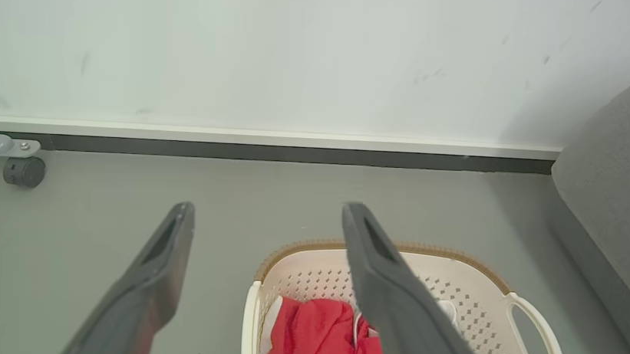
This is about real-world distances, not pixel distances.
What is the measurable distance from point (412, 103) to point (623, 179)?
1.058 feet

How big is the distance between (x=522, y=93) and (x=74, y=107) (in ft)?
2.613

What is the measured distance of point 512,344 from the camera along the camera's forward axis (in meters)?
0.419

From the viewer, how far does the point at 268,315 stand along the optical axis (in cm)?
43.1

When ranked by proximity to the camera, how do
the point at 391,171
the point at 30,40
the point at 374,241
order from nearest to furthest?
the point at 374,241
the point at 30,40
the point at 391,171

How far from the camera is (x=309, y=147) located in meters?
0.726

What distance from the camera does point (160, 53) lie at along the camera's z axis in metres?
0.572

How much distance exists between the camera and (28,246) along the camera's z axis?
50.1cm

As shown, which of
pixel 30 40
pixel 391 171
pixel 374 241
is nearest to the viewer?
pixel 374 241

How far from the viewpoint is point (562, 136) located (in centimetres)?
80.0

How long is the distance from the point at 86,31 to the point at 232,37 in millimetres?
222

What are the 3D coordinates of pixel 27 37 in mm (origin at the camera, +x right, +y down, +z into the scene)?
(-437, -217, 521)

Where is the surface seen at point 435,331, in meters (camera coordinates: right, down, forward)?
(0.022, 0.029, 0.070)

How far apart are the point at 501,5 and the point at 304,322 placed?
0.547 meters

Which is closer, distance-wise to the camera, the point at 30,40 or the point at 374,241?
the point at 374,241

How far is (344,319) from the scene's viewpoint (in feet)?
1.550

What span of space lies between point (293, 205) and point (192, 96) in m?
0.257

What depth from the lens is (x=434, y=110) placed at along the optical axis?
0.719 meters

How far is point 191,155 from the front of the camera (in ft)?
2.295

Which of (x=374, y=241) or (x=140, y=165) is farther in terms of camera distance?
(x=140, y=165)

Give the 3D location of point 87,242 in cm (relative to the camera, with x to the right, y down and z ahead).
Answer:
(-34.9, 10.0, 52.7)

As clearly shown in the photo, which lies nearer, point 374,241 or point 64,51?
point 374,241

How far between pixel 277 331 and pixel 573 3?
2.138 feet
